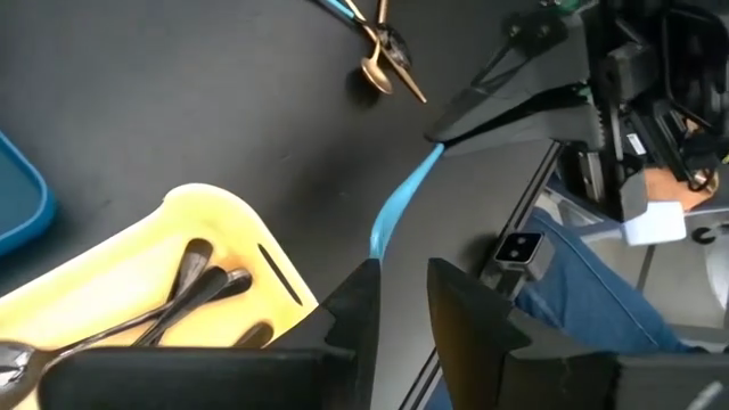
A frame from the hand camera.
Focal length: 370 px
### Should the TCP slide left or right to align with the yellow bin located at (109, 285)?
left

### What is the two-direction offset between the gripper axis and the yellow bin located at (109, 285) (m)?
left by 0.173; down by 0.069

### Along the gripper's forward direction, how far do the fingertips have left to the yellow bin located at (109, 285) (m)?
0.103

